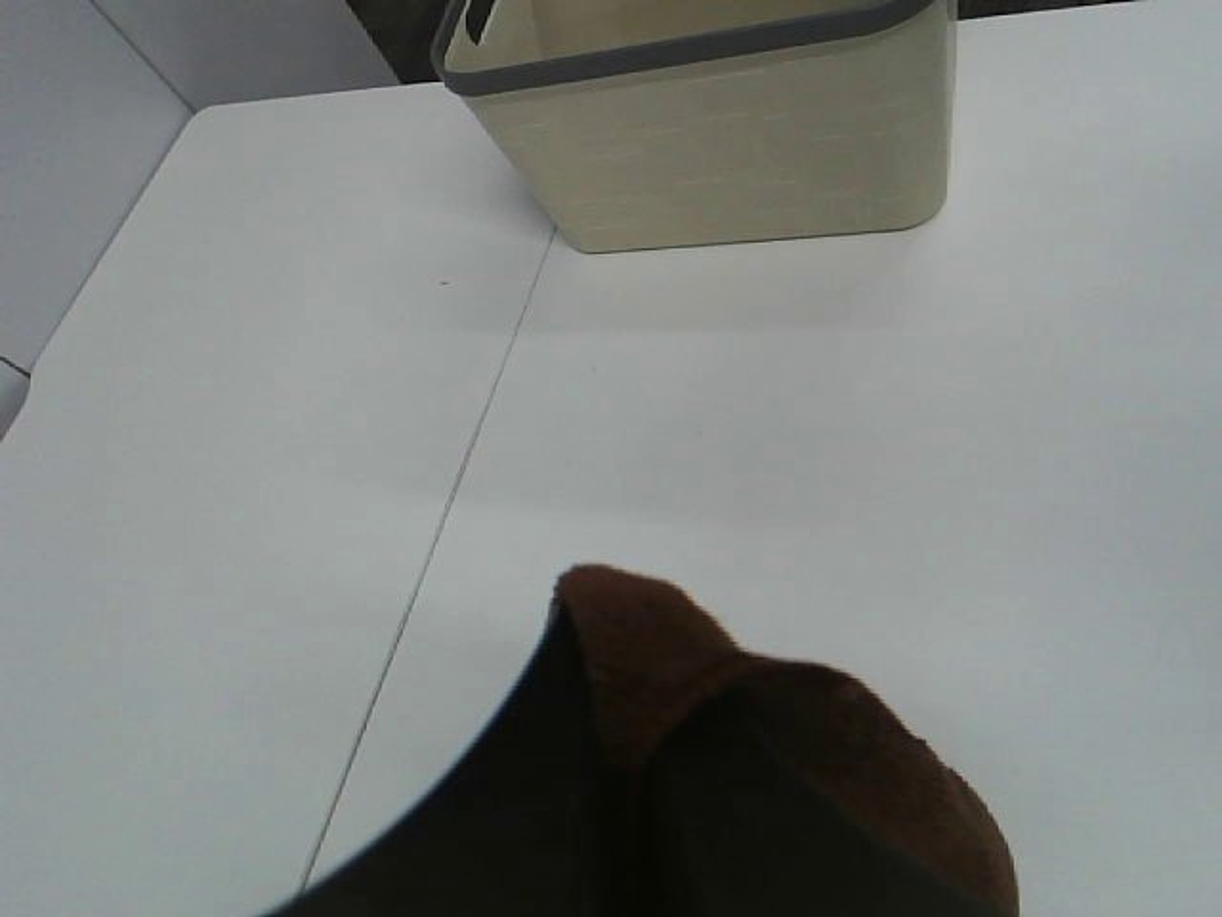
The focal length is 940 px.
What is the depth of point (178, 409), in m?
0.919
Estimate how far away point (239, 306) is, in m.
0.965
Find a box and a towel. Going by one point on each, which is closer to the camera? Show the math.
Box: pixel (726, 136), depth ~ 65.6 cm
Towel: pixel (764, 784), depth ~ 7.6 cm
Compare the depths: 7.6 < 65.6
Closer: towel
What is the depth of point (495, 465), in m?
0.740
